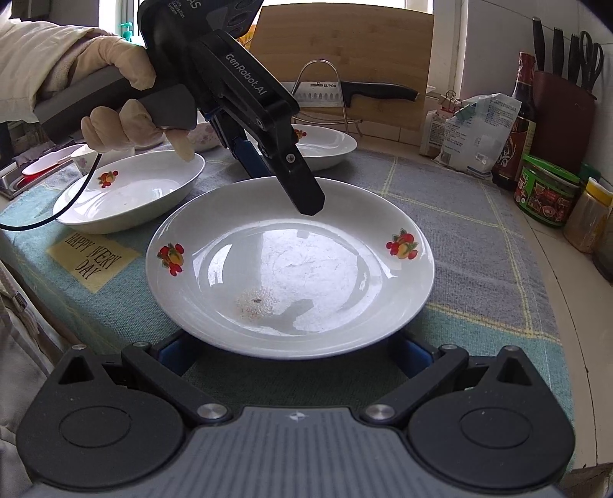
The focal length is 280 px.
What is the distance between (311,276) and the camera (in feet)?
0.614

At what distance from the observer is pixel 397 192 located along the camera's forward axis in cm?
31.0

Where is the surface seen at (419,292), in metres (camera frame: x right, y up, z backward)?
(0.065, -0.017, -0.142)

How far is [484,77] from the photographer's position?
36.6 centimetres

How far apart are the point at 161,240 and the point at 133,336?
0.064 meters

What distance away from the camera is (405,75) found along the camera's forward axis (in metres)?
0.383

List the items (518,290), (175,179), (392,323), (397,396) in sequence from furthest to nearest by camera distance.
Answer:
(175,179)
(518,290)
(392,323)
(397,396)

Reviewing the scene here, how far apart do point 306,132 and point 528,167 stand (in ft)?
1.162

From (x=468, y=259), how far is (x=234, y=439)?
0.236 meters

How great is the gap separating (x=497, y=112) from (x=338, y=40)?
30.4 cm

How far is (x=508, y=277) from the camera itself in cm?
19.9

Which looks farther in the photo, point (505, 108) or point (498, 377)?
point (505, 108)

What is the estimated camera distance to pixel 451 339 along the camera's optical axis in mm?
154

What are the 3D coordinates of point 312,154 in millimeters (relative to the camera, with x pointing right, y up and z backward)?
(23, 149, -384)

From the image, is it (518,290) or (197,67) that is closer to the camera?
(197,67)

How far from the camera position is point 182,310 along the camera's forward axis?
0.446ft

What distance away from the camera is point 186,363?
0.107 metres

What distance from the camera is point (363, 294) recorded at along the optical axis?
0.174 metres

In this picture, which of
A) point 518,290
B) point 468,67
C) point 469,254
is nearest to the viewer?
point 518,290

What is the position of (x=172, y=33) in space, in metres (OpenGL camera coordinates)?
(-0.074, 0.135, -0.117)

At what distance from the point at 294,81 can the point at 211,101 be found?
367 mm

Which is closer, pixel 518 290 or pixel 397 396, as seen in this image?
pixel 397 396

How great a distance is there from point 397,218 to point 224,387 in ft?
0.542
